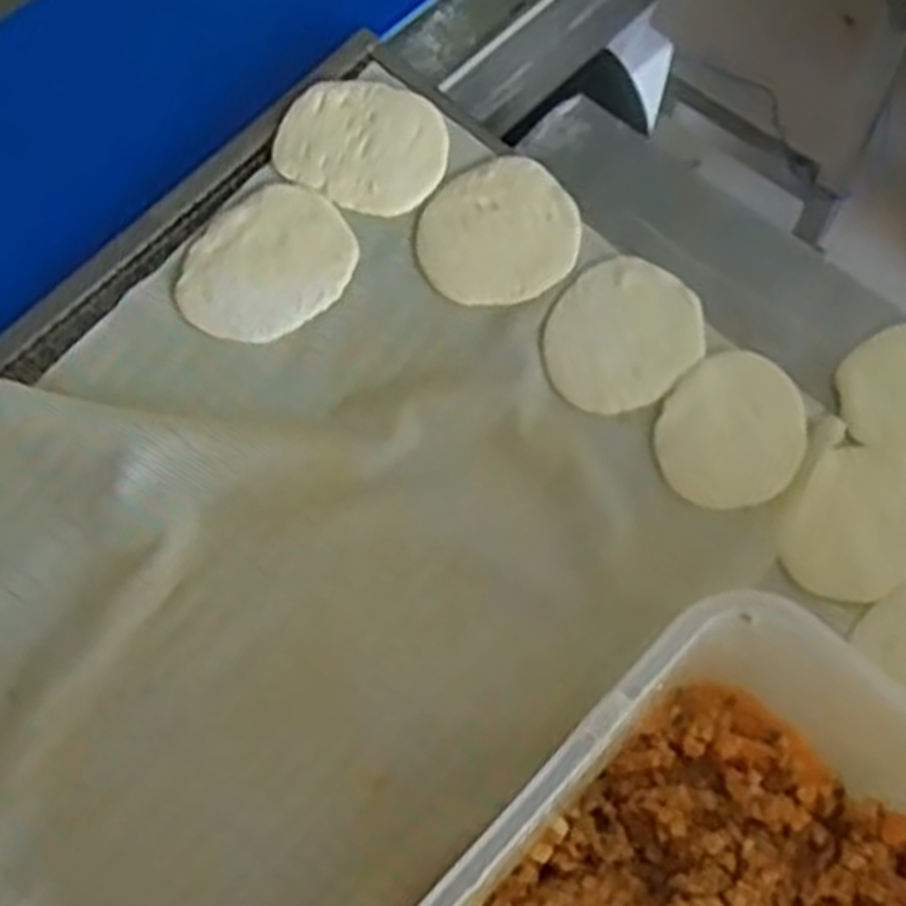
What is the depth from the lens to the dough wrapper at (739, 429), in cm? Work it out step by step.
Edges: (730, 348), (729, 511)
Actual size parallel to the image plane: about 9.8 cm
Size in pixels = sqrt((730 - 729)^2 + (511 - 348)^2) = 163 px
Focal length: about 1160 px
Depth = focal length * actual size / size in pixels = 1160 * 9.8 / 163 = 69.7 cm
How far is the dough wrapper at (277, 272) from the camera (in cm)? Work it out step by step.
Edges: (331, 201), (201, 332)
Actual size parallel to the image plane: about 10.8 cm
Size in pixels = sqrt((331 - 201)^2 + (332 - 201)^2) = 185 px
Depth = focal length * actual size / size in pixels = 1160 * 10.8 / 185 = 67.7 cm
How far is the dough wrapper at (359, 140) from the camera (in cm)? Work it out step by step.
Edges: (270, 148), (449, 148)
Actual size parallel to the image plane: about 11.1 cm
Size in pixels = 449 - 270 = 179 px
Depth = focal length * actual size / size in pixels = 1160 * 11.1 / 179 = 71.9 cm
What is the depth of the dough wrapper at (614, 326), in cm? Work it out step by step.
Edges: (540, 338), (707, 338)
Actual size parallel to the image plane: about 10.2 cm
Size in pixels = 707 - 540 = 167 px
Depth = focal length * actual size / size in pixels = 1160 * 10.2 / 167 = 70.9 cm
